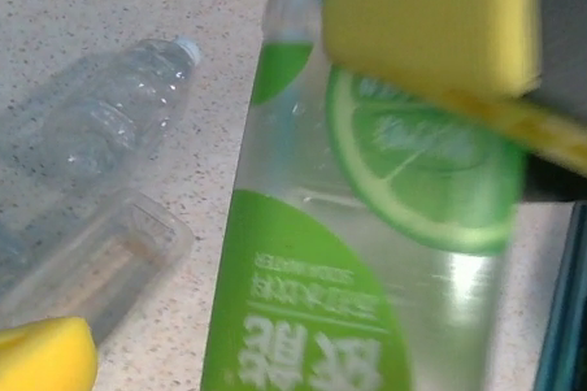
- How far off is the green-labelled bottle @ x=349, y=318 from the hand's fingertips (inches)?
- 0.3 in
